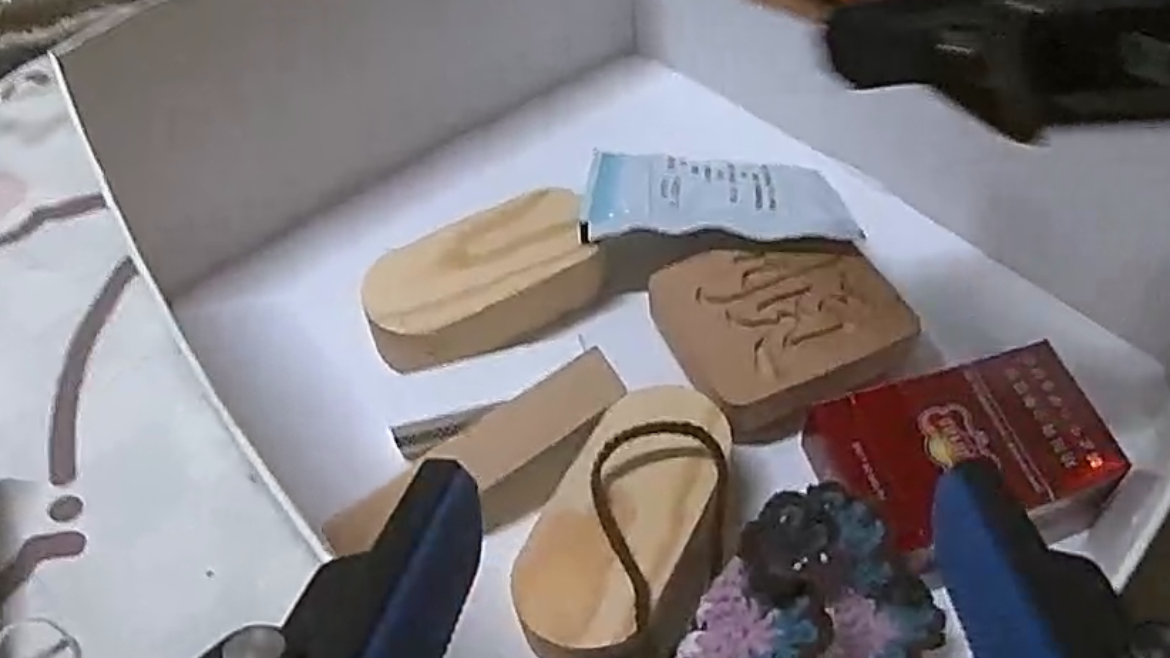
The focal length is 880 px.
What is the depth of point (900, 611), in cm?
20.6
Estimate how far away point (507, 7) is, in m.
0.358
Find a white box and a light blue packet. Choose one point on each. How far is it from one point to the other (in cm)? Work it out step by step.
White box: pixel (340, 94), depth ~ 31.9 cm
Light blue packet: pixel (634, 191), depth ~ 31.4 cm
Difference in the image plane ~ 12.3 cm
Depth difference = 31.9 - 31.4 = 0.5 cm
Straight-line distance = sqrt(difference in the image plane**2 + depth difference**2) = sqrt(12.3**2 + 0.5**2) = 12.3 cm
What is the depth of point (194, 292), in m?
0.302
